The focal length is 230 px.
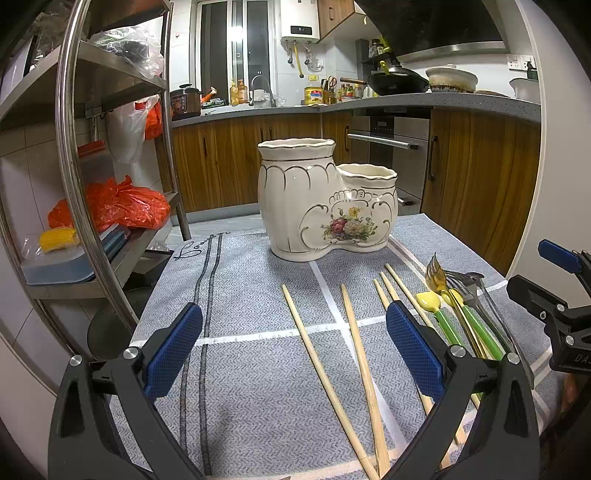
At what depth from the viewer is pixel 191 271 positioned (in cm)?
25.3

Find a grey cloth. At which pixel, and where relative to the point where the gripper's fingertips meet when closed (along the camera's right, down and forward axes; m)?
(259, 369), offset (-0.024, 0.057, 0.014)

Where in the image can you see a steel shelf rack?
(66, 141)

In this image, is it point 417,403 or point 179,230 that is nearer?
point 417,403

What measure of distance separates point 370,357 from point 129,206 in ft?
1.849

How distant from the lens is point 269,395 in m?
0.126

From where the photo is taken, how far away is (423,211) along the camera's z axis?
2.265 ft

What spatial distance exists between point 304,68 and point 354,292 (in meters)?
2.213

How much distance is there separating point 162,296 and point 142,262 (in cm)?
67.9

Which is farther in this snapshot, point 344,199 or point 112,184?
point 112,184

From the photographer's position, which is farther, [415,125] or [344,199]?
[415,125]

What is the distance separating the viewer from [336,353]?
15.5 cm

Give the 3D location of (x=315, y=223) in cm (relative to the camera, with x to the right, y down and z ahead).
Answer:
(2.3, -1.9, 23.5)

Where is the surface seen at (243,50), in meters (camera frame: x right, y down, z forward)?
(-0.479, -1.858, 1.578)

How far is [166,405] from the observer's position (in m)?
0.109

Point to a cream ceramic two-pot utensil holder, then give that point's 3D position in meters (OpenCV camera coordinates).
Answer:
(325, 199), at (0.033, -0.044, 0.226)

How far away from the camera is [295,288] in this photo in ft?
0.737

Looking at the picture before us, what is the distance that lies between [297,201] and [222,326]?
5.39 inches

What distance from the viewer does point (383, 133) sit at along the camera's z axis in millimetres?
826

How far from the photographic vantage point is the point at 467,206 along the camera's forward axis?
1.619 ft
